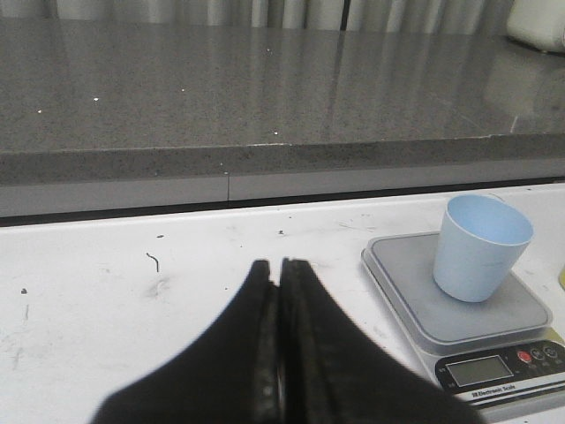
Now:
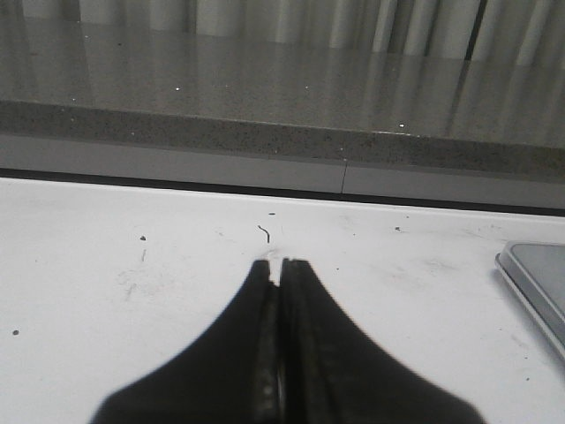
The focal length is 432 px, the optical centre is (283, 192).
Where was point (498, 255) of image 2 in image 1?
[363, 251]
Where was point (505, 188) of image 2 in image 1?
[372, 177]
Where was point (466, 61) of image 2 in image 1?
[341, 32]
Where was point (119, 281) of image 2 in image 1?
[4, 347]
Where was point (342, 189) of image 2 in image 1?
[229, 197]
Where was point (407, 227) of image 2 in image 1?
[289, 229]
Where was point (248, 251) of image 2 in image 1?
[137, 286]
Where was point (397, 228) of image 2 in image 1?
[281, 231]
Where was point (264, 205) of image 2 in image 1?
[152, 227]
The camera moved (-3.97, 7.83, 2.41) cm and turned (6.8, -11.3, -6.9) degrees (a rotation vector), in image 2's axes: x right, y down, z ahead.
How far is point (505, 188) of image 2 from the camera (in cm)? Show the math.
In image 1: (372, 177)
Lens distortion: small
Without the rotation = (372, 177) rotated by (-6.8, 11.3, 6.9) degrees = (464, 246)
Shift in y = 246 - 188 = 58 px
Pixels from centre = 246 - 192 = 54 px
Depth = (focal length * move down - pixels from centre * move ahead) / shift = (432 * 7.83 - 54 * 2.41) / 58 = (3382.56 - 130.14) / 58 = 3252.42 / 58 = 56.1 cm
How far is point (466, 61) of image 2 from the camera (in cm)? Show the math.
In image 1: (341, 32)
Lens distortion: small
Without the rotation = (341, 32) rotated by (-6.8, 11.3, 6.9) degrees = (444, 95)
Shift in y = 95 - 61 = 34 px
Pixels from centre = 95 - 192 = -97 px
Depth = (focal length * move down - pixels from centre * move ahead) / shift = (432 * 7.83 - (-97) * 2.41) / 34 = (3382.56 - (-233.77)) / 34 = 3616.33 / 34 = 106.4 cm
